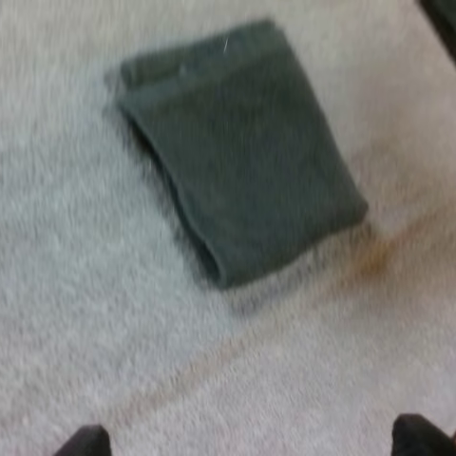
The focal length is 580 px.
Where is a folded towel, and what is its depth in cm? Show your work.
Position in the image: (243, 153)
Endpoints: (187, 44), (300, 253)
Size in the image = sqrt((300 - 187)^2 + (253 - 44)^2) = 238 px
Real size: about 15.0 cm
Depth = focal length * real size / size in the image = 580 * 15.0 / 238 = 36.6 cm
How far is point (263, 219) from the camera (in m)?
0.357
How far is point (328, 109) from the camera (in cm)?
42.8
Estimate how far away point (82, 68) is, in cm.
32.0
